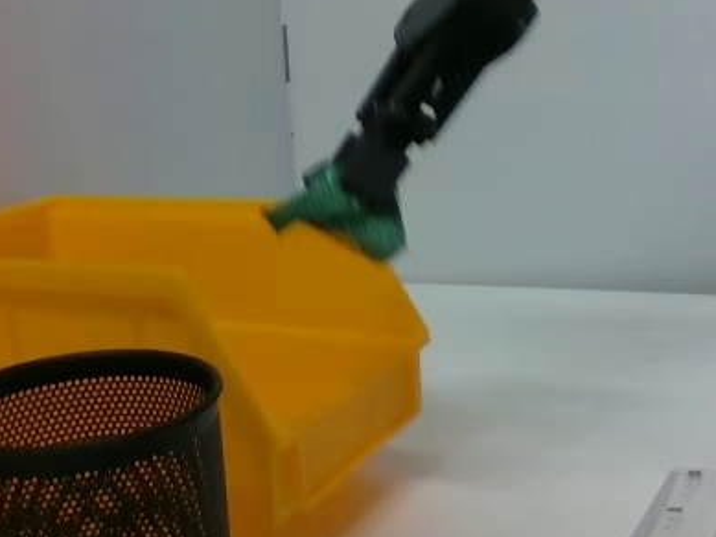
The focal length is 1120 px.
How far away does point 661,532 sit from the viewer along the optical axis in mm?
442

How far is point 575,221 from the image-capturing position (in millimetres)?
809

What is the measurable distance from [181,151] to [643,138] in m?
0.317

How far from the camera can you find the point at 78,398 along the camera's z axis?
35.8 centimetres

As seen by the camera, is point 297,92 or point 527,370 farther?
point 297,92

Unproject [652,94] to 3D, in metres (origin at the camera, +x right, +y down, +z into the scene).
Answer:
(0.201, -0.119, 0.772)

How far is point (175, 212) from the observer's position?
0.545m

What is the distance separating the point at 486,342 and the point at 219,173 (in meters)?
0.222

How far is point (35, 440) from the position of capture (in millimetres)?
353

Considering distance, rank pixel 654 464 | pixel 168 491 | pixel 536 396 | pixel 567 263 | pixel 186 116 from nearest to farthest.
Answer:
pixel 168 491
pixel 654 464
pixel 536 396
pixel 186 116
pixel 567 263

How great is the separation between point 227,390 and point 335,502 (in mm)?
117

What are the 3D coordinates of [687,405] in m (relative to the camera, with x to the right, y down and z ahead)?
(0.165, 0.069, 0.576)

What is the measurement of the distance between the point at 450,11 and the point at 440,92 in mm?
31

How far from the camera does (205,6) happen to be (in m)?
0.747

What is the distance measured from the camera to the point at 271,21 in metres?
0.837

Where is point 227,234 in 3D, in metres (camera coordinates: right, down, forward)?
(-0.062, -0.016, 0.533)

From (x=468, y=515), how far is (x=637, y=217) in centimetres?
38.4

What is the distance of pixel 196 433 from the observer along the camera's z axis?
0.304 meters

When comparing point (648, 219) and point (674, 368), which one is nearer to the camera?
point (674, 368)

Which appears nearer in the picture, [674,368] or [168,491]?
[168,491]

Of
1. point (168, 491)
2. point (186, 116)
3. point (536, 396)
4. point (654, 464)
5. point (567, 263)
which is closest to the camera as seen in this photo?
point (168, 491)

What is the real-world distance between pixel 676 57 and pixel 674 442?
0.328 m

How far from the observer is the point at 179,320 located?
399 mm
